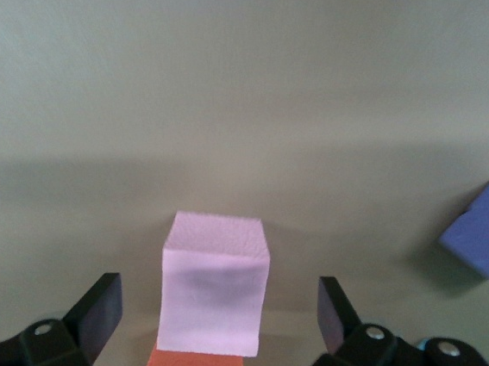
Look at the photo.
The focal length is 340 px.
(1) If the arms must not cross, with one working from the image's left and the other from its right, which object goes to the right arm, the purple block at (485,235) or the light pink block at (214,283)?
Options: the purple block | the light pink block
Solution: the purple block
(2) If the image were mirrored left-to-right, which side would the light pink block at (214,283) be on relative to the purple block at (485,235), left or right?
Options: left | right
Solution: right
